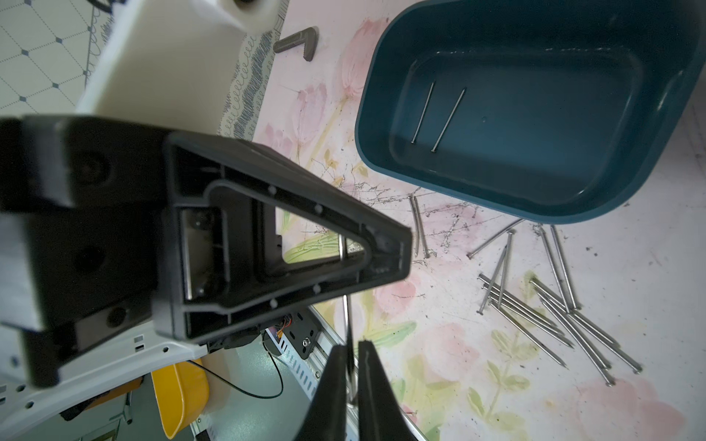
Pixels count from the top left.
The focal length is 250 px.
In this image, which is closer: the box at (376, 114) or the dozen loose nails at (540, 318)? the dozen loose nails
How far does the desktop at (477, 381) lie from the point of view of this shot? about 27.1 cm
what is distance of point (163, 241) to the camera about 8.2 cm
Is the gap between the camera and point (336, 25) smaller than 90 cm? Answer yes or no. yes
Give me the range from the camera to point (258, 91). about 56.8 cm
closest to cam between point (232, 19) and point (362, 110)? point (232, 19)
